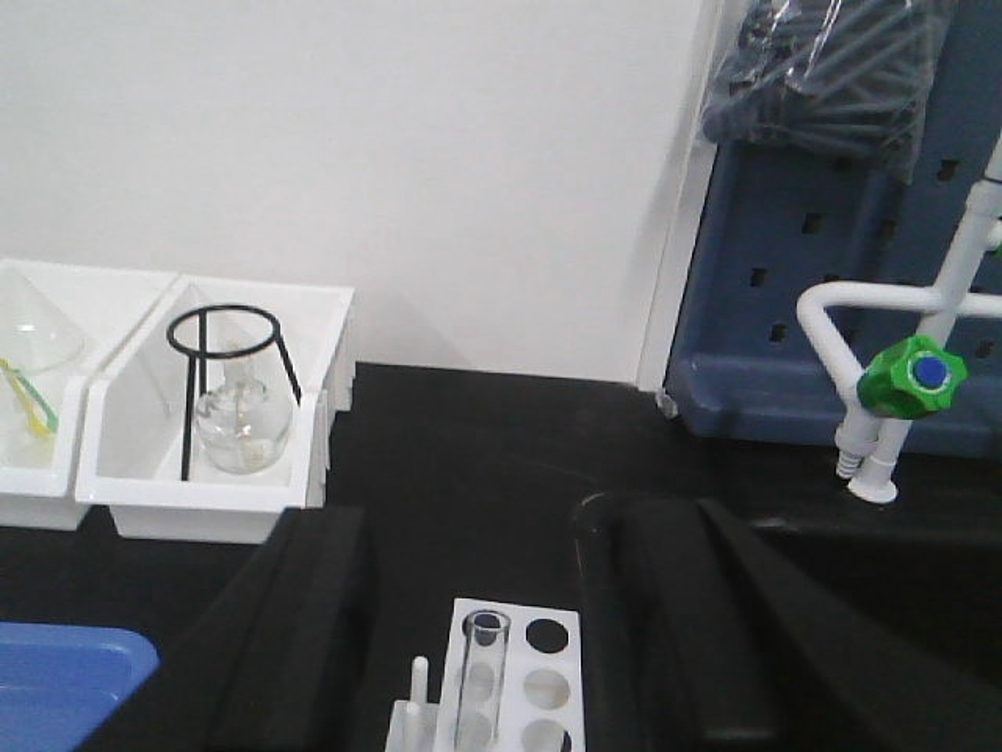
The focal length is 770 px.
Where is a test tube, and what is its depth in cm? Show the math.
Position in the image: (481, 680)
Edges: (461, 679), (501, 682)
Size in the image = sqrt((501 - 461)^2 + (682 - 679)^2) = 40 px
True size ≈ 2.0 cm
Depth = focal length * true size / size in the image = 770 * 2.0 / 40 = 38.5 cm
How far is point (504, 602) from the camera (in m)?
0.548
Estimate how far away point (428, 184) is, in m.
0.718
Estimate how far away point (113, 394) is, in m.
0.548
